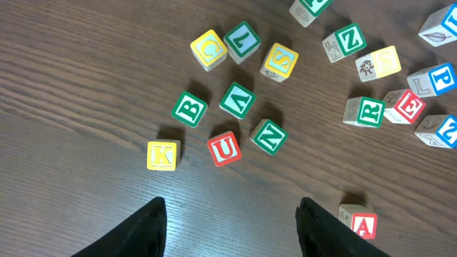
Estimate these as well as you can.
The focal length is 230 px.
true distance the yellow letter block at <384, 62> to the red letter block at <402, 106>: 54 millimetres
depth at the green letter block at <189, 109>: 246 millimetres
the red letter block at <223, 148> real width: 30 millimetres
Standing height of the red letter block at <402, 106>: 30 millimetres
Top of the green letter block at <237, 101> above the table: 31 millimetres
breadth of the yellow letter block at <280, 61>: 32 millimetres
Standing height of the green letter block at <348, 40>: 30 millimetres
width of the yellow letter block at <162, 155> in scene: 33 millimetres
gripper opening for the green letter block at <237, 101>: 30 millimetres
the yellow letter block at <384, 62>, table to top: 30 millimetres
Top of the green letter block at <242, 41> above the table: 31 millimetres
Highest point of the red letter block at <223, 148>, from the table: 30 millimetres
